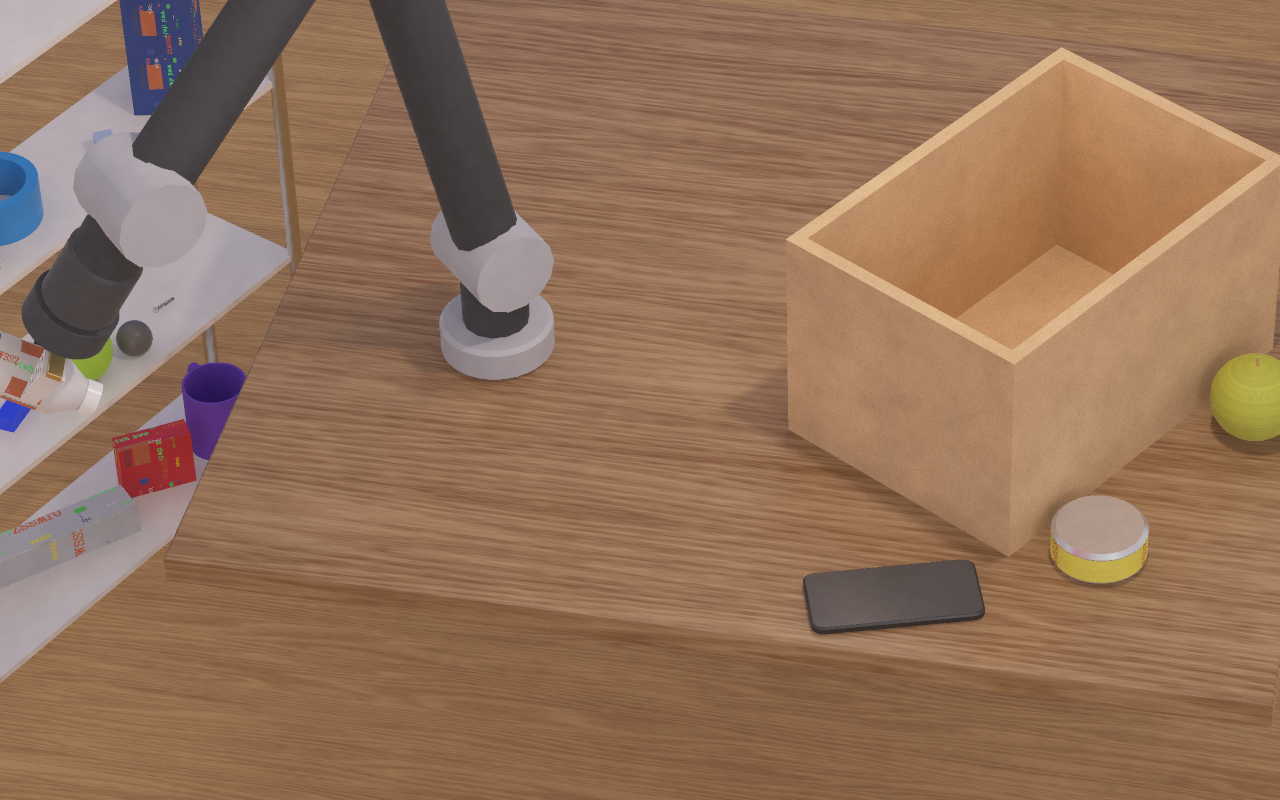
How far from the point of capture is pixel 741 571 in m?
3.898

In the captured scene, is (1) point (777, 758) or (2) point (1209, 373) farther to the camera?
(1) point (777, 758)

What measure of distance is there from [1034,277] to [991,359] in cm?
42.9

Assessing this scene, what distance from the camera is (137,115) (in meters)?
4.769

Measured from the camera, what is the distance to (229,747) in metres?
4.725

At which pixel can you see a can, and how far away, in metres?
(1099, 539), 3.863 metres

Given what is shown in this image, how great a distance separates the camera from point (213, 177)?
5.490 meters

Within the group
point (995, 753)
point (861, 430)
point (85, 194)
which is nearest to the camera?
point (85, 194)

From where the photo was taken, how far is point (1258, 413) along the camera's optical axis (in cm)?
396.1

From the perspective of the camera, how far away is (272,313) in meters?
5.282

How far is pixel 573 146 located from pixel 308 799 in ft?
2.558

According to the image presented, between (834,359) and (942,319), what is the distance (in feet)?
0.523

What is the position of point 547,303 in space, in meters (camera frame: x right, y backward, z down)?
(-0.086, -4.141, -0.090)

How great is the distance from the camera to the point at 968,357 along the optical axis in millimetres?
3799

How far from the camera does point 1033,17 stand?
224.13 inches

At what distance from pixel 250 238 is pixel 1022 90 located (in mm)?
1222

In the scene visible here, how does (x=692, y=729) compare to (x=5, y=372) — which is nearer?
(x=5, y=372)

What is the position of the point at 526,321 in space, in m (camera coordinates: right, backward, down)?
(-0.105, -4.111, -0.073)
